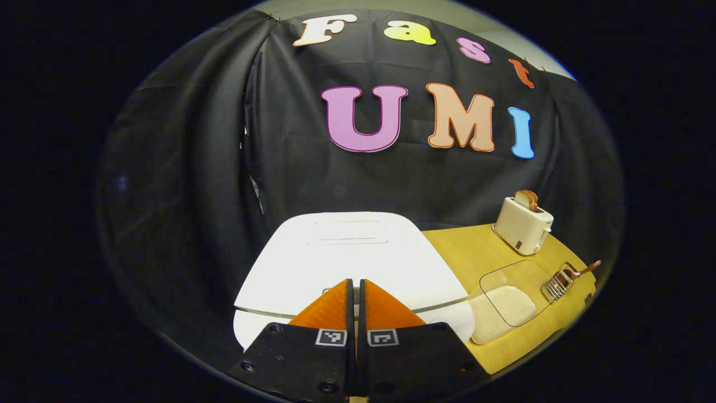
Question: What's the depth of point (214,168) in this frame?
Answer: 41.2cm

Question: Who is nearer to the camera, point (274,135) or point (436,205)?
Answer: point (274,135)

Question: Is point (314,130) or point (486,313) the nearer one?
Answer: point (486,313)

